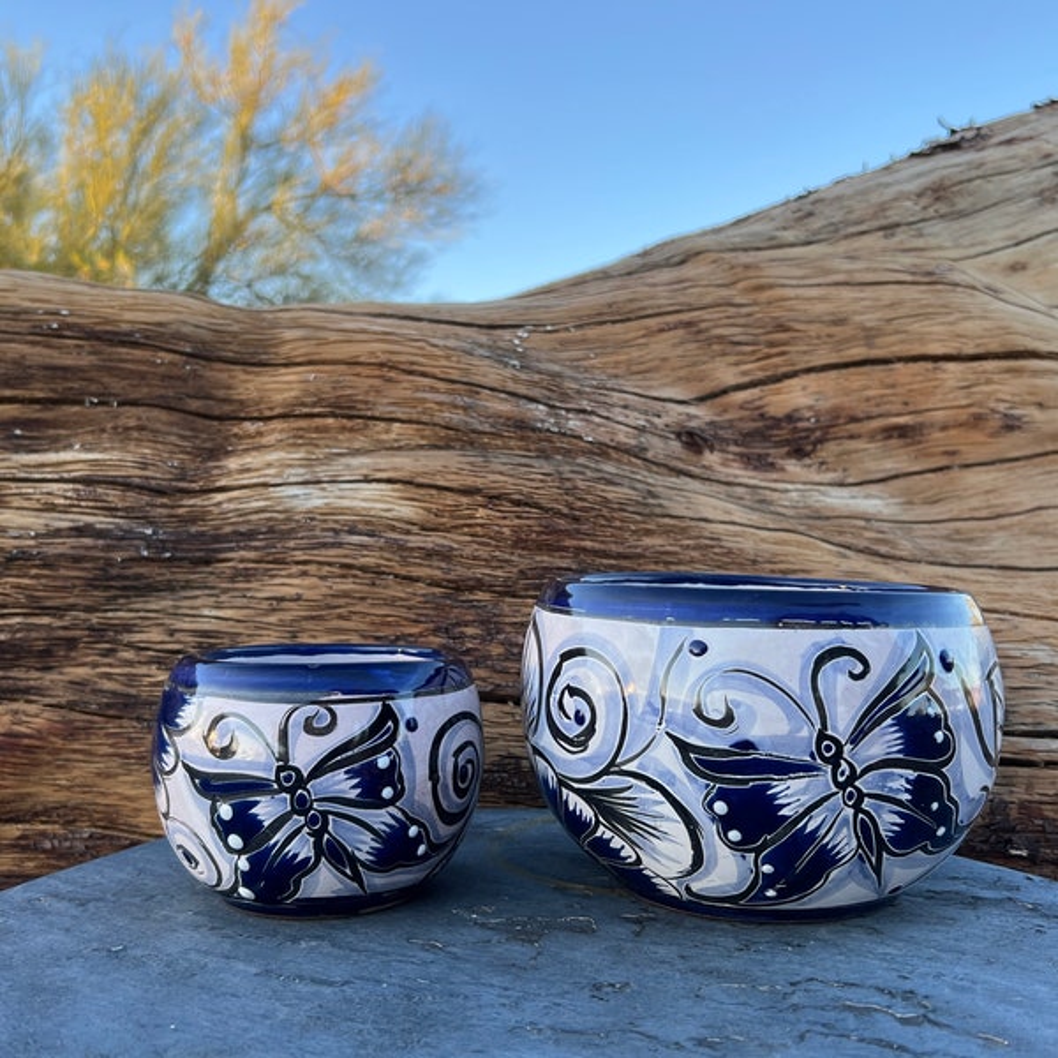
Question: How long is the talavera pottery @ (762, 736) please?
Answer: 19.8 centimeters

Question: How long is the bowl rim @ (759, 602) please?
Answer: 18.5 centimeters

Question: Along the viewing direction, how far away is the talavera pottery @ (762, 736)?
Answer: 67.6 centimeters

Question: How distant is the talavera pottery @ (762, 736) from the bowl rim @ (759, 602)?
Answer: 5.6 centimeters

